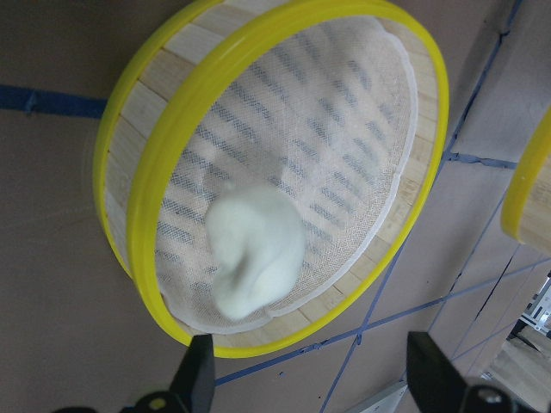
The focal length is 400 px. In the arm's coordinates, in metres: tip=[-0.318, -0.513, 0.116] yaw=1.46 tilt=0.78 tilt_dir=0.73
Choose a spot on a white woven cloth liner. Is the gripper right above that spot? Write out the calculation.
White woven cloth liner: pixel (316, 122)
Spot straight below the gripper: (198, 233)
Gap right in the picture ≈ 0.087 m
Gap up in the picture ≈ 0.043 m
Picture right, in the arm's axes = (cos(yaw), sin(yaw)) = (cos(1.46), sin(1.46)) = (0.111, 0.994)
Picture up, in the arm's axes = (-sin(yaw), cos(yaw)) = (-0.994, 0.111)
Move = gap right × picture right + gap up × picture up = 0.087 × (0.111, 0.994) + 0.043 × (-0.994, 0.111) = (-0.033, 0.091) m
Goal = tip + move = (-0.318, -0.513) + (-0.033, 0.091) = (-0.351, -0.422) m
Distance to move = √((-0.033)² + 0.091²) = 0.097 m
Lined up (within 0.02 m)? 0.097 ≥ 0.02, so no
